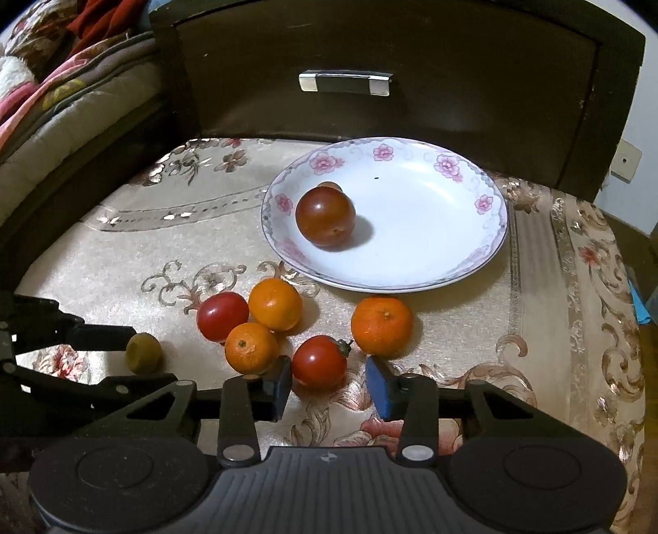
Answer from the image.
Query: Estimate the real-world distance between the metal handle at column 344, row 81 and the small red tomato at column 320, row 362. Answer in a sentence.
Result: The vector from the metal handle at column 344, row 81 to the small red tomato at column 320, row 362 has a length of 24.5 cm.
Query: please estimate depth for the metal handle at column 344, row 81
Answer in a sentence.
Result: The metal handle at column 344, row 81 is at a depth of 23.4 cm.
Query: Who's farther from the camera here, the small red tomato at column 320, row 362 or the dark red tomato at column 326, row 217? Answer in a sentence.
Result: Comparing the small red tomato at column 320, row 362 with the dark red tomato at column 326, row 217, the object at greater depth is the dark red tomato.
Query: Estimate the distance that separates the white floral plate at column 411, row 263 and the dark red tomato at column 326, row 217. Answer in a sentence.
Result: The real-world distance between the white floral plate at column 411, row 263 and the dark red tomato at column 326, row 217 is approximately 6.6 cm.
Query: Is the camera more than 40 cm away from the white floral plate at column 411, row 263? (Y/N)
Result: N
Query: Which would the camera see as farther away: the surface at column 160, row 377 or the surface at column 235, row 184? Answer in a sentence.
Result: Between the surface at column 160, row 377 and the surface at column 235, row 184, the one lying at greater depth is the surface at column 235, row 184.
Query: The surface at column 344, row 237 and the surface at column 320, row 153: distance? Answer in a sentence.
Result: The surface at column 344, row 237 and the surface at column 320, row 153 sit about 10.4 cm from each other.
